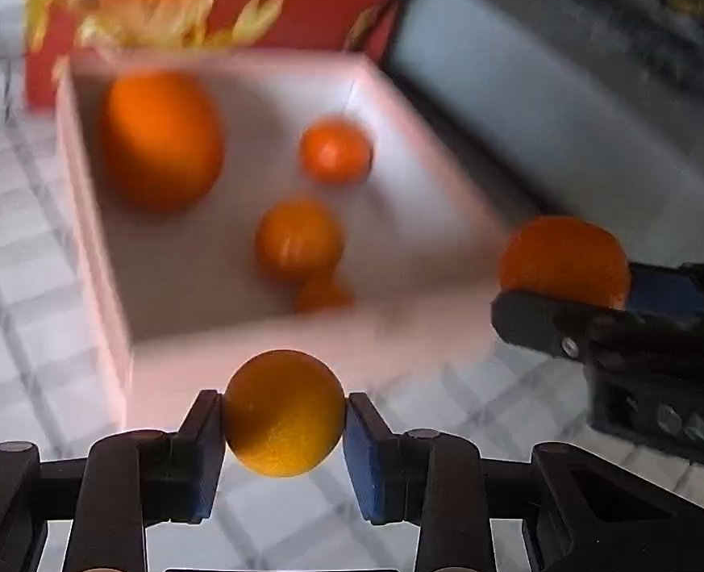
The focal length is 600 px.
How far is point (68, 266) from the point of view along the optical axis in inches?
11.07

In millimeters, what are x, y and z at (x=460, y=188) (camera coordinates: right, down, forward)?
(60, -53, 326)

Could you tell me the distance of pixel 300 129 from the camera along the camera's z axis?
0.386 meters

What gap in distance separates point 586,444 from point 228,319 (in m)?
0.208

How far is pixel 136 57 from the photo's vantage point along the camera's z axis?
30.3 cm

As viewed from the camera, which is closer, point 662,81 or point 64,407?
point 64,407

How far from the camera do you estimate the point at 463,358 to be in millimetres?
317

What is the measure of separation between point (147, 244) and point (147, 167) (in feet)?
0.141

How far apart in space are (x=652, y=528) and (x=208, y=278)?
26.4 centimetres

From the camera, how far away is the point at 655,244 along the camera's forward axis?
345 mm

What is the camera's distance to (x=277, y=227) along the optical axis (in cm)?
29.8

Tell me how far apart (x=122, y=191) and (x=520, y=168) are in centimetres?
26.3

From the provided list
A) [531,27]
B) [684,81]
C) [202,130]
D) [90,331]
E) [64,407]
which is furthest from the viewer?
[684,81]

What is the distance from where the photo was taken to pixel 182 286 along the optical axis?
29.6cm

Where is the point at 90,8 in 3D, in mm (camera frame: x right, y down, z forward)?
(-146, -159, 296)

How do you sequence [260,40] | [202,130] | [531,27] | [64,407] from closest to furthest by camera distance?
1. [64,407]
2. [202,130]
3. [260,40]
4. [531,27]

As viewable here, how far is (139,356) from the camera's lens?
19.0 cm

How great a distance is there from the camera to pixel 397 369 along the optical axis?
28.7 centimetres

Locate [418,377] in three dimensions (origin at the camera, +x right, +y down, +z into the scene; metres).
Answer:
(0.035, 0.046, 0.306)

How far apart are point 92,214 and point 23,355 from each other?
0.079 m

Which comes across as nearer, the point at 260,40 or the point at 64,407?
the point at 64,407

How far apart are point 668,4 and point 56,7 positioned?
0.398 meters

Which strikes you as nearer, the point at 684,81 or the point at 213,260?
the point at 213,260
